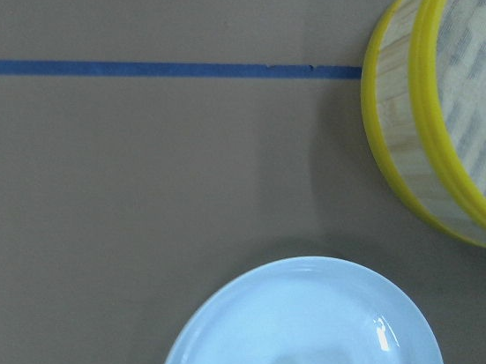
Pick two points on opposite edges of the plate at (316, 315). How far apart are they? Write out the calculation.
Real size ≈ 14.6 cm
Edges: (193, 315), (422, 315)
Size in pixels = 422 − 193 = 229 px
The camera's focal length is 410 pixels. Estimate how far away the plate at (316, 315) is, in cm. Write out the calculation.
Depth = focal length × real size ÷ size in pixels = 410 × 14.6 ÷ 229 = 26.1 cm
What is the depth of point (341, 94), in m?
0.287
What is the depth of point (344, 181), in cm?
28.3
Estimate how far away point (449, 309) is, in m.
0.287
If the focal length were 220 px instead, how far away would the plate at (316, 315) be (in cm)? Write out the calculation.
Depth = focal length × real size ÷ size in pixels = 220 × 14.6 ÷ 229 = 14.0 cm
